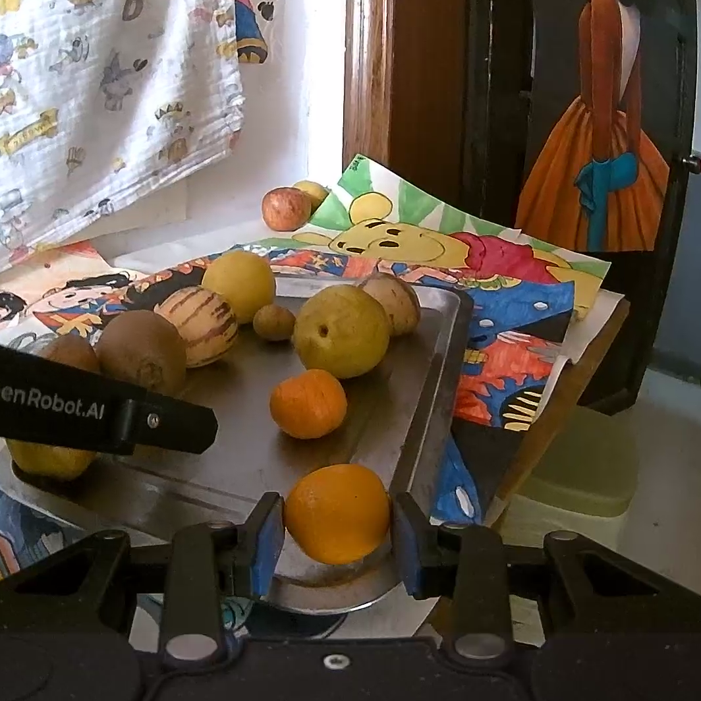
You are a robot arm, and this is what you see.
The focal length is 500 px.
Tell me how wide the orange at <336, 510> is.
Looks like 3.0 centimeters.
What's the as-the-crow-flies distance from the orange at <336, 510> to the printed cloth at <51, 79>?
It's about 49.0 centimeters.
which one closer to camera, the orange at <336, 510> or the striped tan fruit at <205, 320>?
It's the orange.
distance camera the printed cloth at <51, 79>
Depth: 35.5 centimeters.
